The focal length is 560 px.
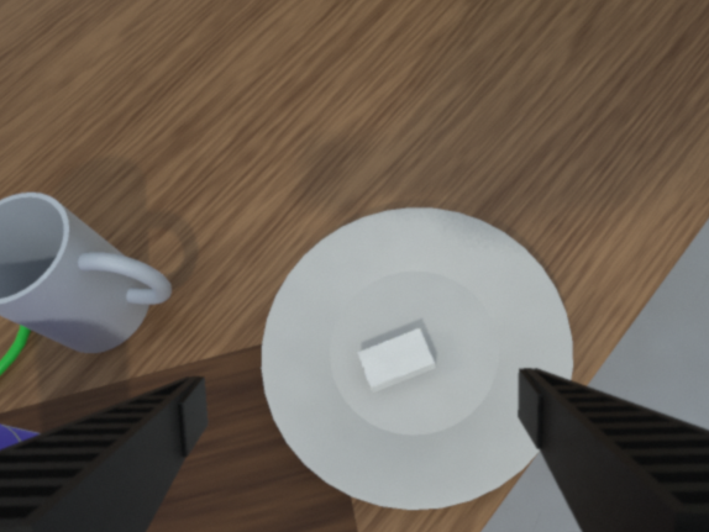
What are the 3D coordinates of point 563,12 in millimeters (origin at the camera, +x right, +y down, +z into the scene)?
(161, -194, 426)

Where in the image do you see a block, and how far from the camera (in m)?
(397, 359), 0.317 m

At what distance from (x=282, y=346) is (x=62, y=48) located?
1.212 feet

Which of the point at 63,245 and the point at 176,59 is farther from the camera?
the point at 176,59

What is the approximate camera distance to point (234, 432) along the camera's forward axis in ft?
1.092

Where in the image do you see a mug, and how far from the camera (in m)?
(68,285), 0.309 m

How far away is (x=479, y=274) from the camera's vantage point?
33.8 cm

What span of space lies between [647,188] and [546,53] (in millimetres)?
131

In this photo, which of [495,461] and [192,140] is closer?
[495,461]

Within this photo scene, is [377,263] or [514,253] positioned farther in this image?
[377,263]

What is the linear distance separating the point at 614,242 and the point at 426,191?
123mm

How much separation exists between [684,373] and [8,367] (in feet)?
3.166

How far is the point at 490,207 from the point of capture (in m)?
0.367

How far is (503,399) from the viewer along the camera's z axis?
30.6 cm

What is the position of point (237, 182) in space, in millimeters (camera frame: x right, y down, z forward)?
(-85, -61, 411)

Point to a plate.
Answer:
(465, 332)

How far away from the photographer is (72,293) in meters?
0.313

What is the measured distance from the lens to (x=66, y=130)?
0.463m

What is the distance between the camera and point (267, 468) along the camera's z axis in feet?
1.052

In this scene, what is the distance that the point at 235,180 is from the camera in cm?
41.2
